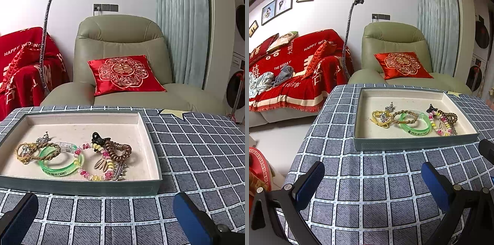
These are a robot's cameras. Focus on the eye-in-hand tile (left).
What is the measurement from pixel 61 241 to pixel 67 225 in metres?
0.025

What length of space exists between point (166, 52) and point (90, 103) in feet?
2.965

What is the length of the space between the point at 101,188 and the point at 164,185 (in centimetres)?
10.2

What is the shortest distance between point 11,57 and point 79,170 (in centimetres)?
153.7

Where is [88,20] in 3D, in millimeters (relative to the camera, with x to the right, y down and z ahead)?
(-250, -863, 1123)

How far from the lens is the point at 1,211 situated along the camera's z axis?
0.517ft

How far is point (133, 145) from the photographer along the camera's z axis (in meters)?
0.318

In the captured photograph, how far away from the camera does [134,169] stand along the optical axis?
10.20 inches

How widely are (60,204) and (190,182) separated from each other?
0.210 metres

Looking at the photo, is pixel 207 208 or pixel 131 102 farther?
pixel 131 102

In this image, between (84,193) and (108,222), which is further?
(84,193)

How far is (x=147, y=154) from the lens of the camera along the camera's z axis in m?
0.291

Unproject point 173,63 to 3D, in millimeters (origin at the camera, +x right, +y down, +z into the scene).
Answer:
(452, -522, 1293)

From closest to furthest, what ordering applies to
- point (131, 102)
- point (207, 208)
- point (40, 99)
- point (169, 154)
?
point (207, 208) → point (169, 154) → point (131, 102) → point (40, 99)

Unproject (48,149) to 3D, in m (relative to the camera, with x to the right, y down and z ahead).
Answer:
(-0.136, 0.047, 0.272)

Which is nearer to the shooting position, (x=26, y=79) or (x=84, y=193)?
(x=84, y=193)

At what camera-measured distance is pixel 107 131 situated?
1.171 ft

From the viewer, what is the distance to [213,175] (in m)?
0.256

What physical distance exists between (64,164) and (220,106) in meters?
0.848

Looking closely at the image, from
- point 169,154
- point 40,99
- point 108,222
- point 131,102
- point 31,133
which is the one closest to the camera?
point 108,222

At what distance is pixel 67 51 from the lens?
151.3cm

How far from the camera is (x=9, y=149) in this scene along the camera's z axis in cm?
27.3

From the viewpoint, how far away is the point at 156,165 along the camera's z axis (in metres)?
0.235
